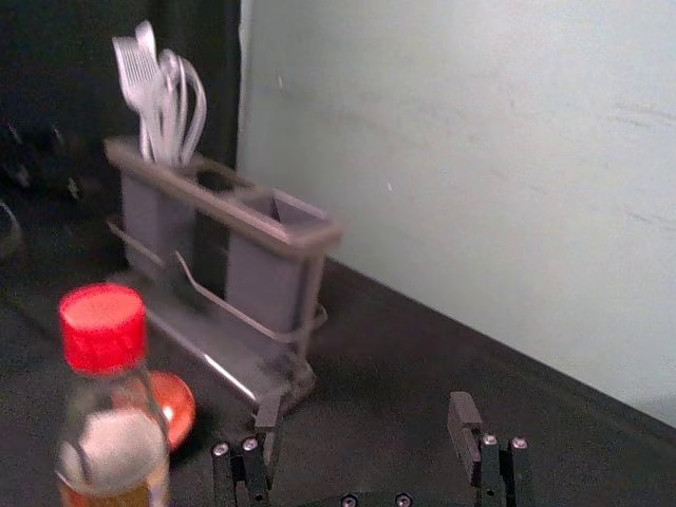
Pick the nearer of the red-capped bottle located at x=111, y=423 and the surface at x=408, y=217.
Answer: red-capped bottle located at x=111, y=423
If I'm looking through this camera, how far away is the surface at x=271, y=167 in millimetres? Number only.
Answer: 1007
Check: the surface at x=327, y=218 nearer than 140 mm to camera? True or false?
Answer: False.
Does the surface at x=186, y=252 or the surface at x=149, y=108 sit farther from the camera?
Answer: surface at x=186, y=252
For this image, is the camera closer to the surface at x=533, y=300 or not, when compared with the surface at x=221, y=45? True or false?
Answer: True.
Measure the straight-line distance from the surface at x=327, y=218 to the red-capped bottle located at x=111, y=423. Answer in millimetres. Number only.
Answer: 196
